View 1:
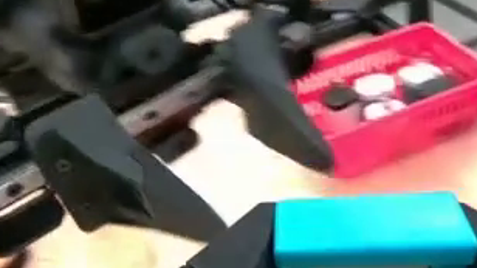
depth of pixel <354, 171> Somewhere near 396 mm.
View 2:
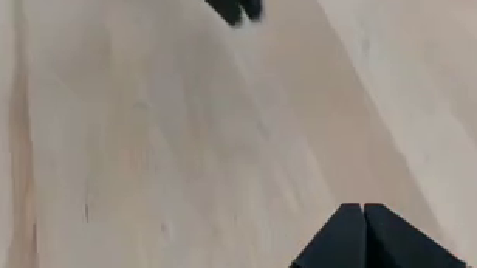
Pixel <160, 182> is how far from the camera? The depth is 260 mm.
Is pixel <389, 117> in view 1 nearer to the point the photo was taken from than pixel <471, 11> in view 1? Yep.
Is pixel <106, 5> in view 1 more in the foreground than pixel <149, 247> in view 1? Yep.
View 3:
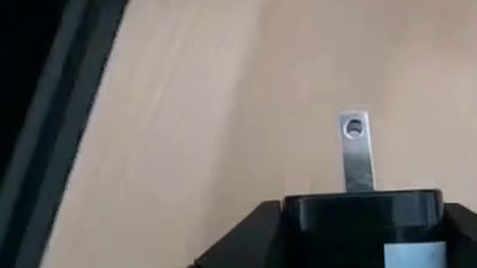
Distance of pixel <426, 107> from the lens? 159 mm, roughly.
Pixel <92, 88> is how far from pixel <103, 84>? I'd say 4 mm.
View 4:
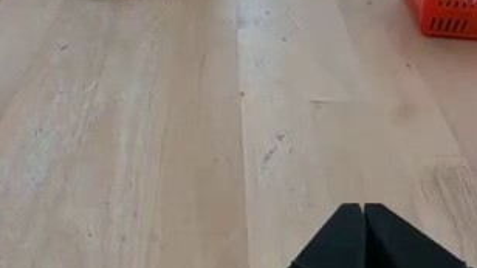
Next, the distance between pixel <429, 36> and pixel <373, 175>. Best guess: 197 mm.
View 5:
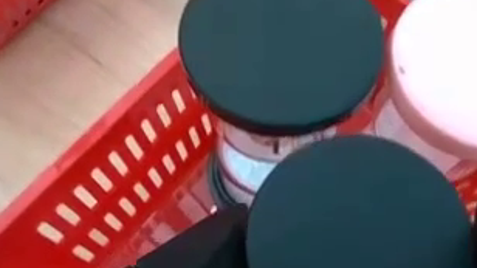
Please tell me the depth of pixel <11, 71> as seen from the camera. I'd estimate 228 mm.
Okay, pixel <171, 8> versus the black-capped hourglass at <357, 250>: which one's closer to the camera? Going with the black-capped hourglass at <357, 250>.
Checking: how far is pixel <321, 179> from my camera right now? That's 94 mm.
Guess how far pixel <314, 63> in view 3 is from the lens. 168 mm from the camera.
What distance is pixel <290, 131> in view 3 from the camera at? About 164 mm.
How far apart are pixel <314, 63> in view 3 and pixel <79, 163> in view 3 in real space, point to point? ~83 mm
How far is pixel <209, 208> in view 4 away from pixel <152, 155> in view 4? It's about 53 mm.
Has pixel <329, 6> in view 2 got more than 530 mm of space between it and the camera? Nope.
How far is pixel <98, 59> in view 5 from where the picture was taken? It's about 229 mm away.
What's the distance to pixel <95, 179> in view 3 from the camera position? About 168 mm.
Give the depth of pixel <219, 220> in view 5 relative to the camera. I'd estimate 97 mm.
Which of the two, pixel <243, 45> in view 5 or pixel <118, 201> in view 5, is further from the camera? My answer is pixel <118, 201> in view 5.
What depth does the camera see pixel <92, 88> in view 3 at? 175 mm, roughly.
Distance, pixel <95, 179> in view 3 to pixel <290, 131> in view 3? Looks like 64 mm.
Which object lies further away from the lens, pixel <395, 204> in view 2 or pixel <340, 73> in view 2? Pixel <340, 73> in view 2 sits farther back.
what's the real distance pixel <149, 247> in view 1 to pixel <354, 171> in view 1 Best guess: 171 mm.
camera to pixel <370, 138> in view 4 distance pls About 318 mm from the camera.
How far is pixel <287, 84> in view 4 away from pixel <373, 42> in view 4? About 106 mm apart.
